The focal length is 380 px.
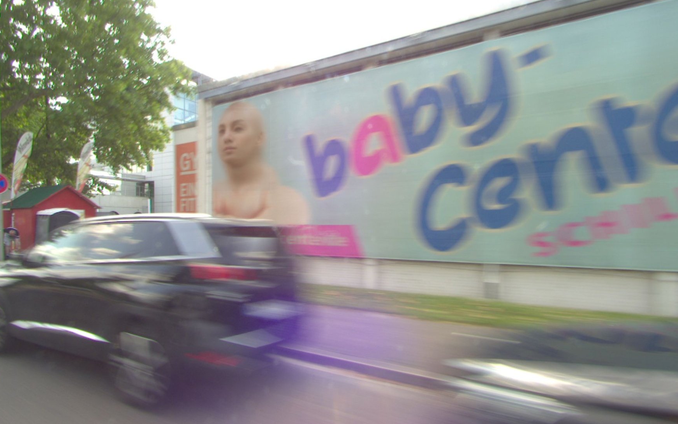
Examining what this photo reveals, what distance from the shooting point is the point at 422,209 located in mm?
11579

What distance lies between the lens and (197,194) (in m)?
19.6

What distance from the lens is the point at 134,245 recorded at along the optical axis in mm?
3538

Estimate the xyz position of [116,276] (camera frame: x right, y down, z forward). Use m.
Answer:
(-2.07, 0.58, 3.50)

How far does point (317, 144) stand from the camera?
13.6 meters

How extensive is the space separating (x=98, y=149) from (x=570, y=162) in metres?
25.2

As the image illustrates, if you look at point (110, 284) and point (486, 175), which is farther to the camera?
point (486, 175)

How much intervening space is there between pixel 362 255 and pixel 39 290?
9428 mm

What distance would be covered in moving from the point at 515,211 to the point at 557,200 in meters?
0.99

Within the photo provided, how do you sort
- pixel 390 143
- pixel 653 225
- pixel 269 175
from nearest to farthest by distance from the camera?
1. pixel 653 225
2. pixel 390 143
3. pixel 269 175

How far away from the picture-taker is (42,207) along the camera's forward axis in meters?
15.9

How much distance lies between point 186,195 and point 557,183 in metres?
16.9

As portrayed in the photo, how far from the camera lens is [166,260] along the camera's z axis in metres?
3.36

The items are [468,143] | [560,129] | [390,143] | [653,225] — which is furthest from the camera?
[390,143]

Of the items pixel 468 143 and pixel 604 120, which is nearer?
pixel 604 120

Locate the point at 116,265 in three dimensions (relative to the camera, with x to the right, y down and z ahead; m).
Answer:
(-2.10, 0.49, 3.57)

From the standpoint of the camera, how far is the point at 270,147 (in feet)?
48.3

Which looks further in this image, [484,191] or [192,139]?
[192,139]

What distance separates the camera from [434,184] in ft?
37.4

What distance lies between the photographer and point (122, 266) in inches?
138

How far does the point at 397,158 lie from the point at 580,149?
480cm

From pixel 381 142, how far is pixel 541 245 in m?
5.47

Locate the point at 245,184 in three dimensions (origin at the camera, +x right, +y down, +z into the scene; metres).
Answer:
(-3.74, -1.07, 15.28)
